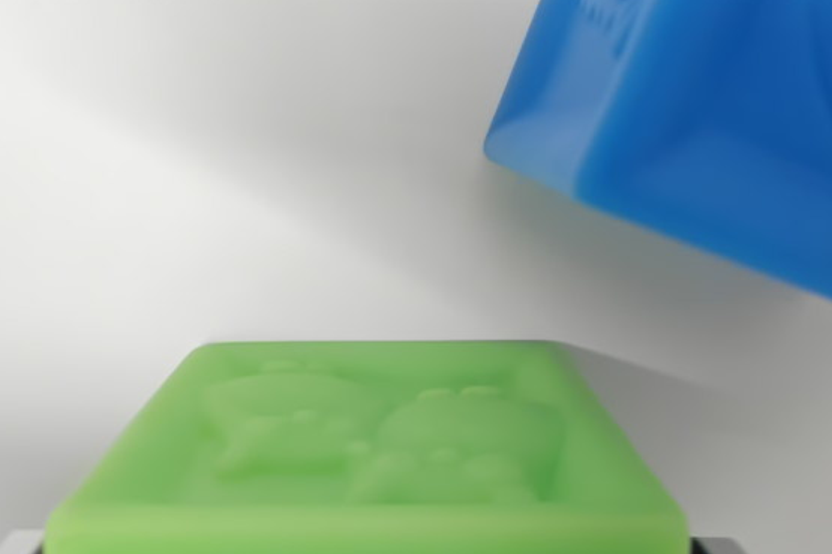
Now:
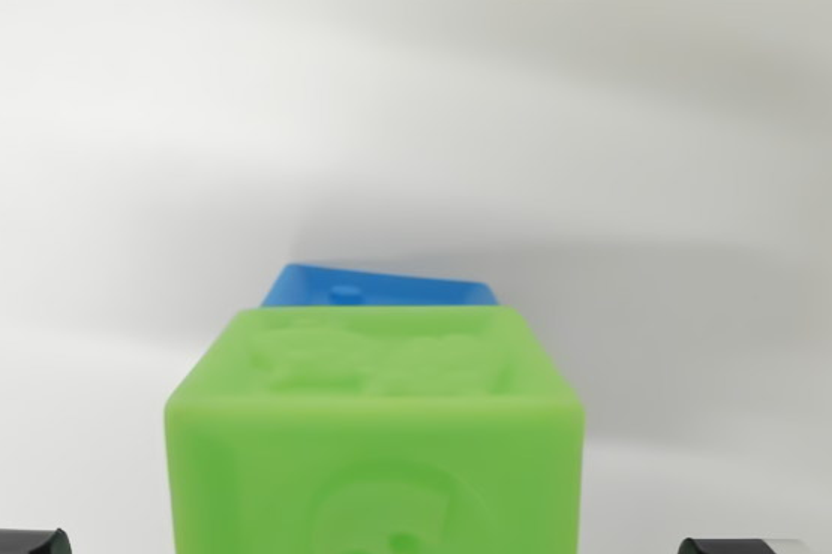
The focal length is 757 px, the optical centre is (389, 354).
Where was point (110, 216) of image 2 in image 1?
out of view
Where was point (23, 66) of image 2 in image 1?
out of view
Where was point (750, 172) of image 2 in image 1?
out of view
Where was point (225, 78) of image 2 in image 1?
out of view
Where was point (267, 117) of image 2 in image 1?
out of view
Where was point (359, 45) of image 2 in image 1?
out of view
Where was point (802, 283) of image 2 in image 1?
out of view
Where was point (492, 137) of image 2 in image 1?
out of view
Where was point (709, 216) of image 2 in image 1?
out of view
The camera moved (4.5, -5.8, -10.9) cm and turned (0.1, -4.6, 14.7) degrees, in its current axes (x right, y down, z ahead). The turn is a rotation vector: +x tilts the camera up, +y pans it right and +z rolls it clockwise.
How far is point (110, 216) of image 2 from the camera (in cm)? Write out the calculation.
In image 1: out of view, so can't triangulate
Depth: about 19.4 cm
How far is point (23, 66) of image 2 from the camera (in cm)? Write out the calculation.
In image 1: out of view, so can't triangulate
Depth: about 18.4 cm
